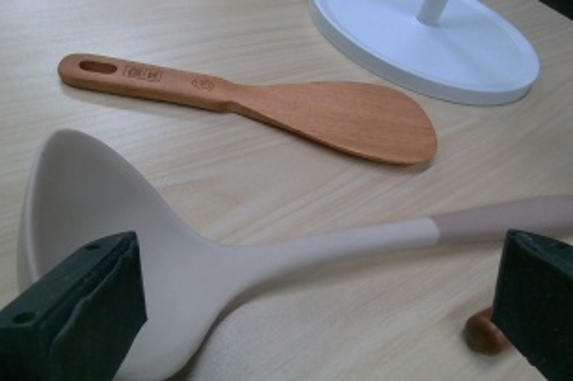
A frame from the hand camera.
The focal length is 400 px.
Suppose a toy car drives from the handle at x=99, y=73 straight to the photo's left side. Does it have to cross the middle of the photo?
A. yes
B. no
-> B
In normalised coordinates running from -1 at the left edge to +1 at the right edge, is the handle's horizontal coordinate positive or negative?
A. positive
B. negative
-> B
